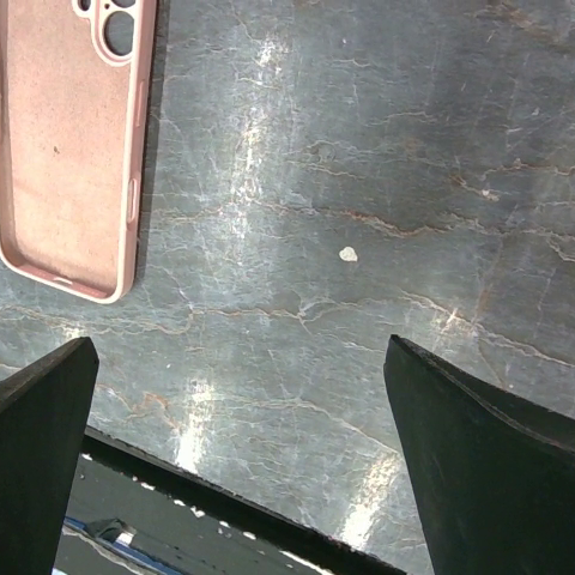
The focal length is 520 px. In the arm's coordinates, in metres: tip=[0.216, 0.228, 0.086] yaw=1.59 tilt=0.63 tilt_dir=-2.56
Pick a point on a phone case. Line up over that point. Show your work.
Phone case: pixel (66, 90)
Going straight down, the gripper lands at: (306, 268)
Gap right in the picture ≈ -0.108 m
Gap up in the picture ≈ 0.071 m
Picture right, in the arm's axes = (cos(yaw), sin(yaw)) = (cos(1.59), sin(1.59)) = (-0.019, 1.000)
Picture up, in the arm's axes = (-sin(yaw), cos(yaw)) = (-1.000, -0.019)
Move = gap right × picture right + gap up × picture up = -0.108 × (-0.019, 1.000) + 0.071 × (-1.000, -0.019) = (-0.069, -0.109) m
Target = tip + move = (0.216, 0.228) + (-0.069, -0.109) = (0.147, 0.119) m
Distance to move = √((-0.069)² + (-0.109)²) = 0.129 m
Already lined up (within 0.02 m)? 0.129 ≥ 0.02, so no
